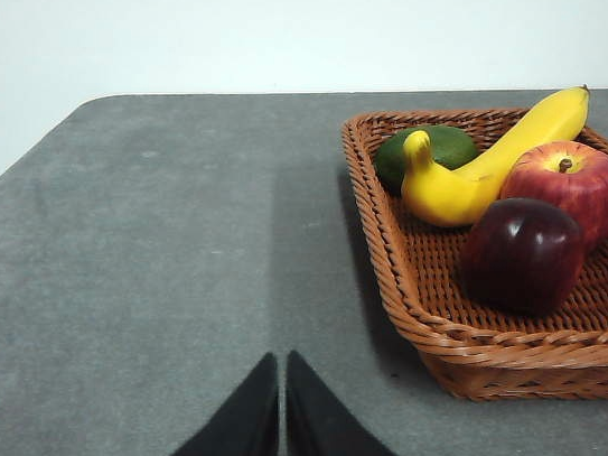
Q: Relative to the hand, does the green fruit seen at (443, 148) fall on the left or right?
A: right
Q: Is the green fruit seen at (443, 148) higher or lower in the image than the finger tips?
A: higher
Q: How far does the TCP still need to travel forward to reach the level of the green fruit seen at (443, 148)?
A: 29.1 centimetres
